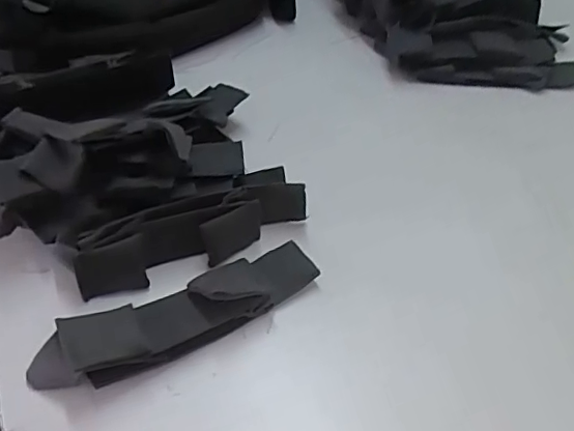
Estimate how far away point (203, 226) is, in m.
0.440
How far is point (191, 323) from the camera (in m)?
0.392
